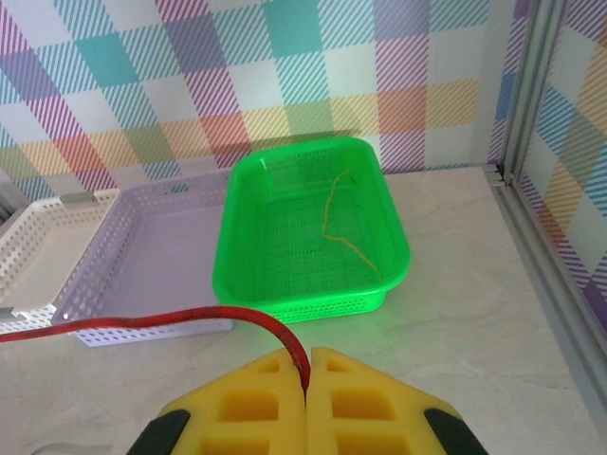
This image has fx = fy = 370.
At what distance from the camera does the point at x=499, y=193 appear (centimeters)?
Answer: 68.7 centimeters.
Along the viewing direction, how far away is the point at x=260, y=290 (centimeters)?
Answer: 59.2 centimeters.
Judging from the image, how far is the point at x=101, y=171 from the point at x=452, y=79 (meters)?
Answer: 0.765 meters.
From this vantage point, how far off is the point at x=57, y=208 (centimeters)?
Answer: 78.3 centimeters.
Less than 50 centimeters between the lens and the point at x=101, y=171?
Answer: No.
